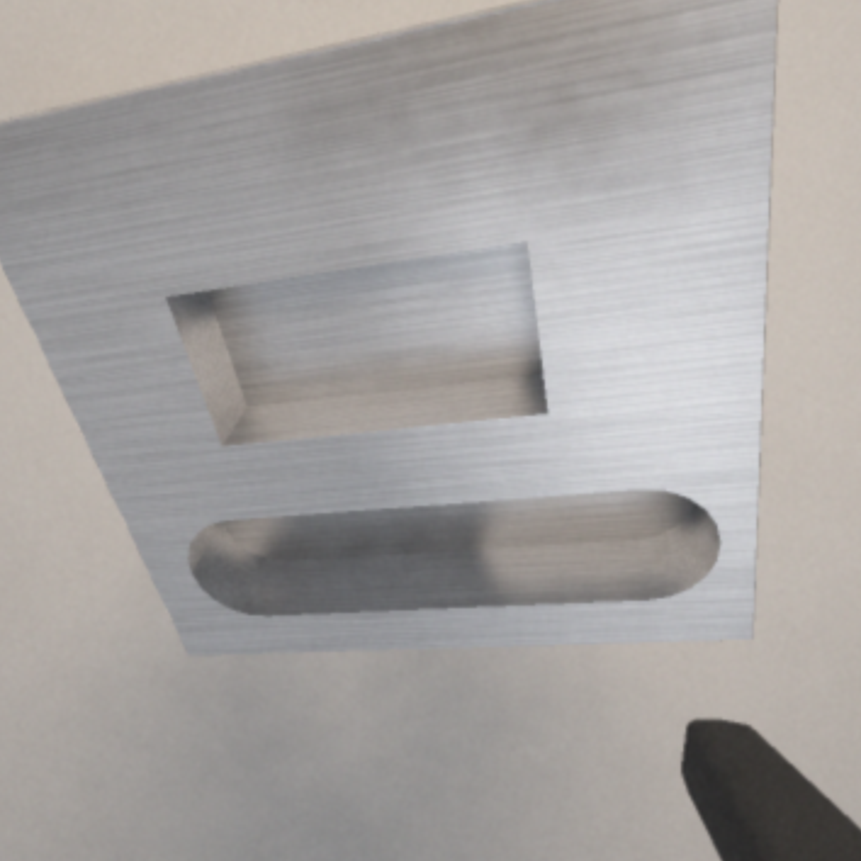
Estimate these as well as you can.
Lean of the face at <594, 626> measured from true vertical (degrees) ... 90 deg
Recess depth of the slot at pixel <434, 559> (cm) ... 2 centimetres
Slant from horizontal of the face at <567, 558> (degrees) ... 90 deg
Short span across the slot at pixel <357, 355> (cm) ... 4 centimetres
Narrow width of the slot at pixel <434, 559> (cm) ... 4 centimetres
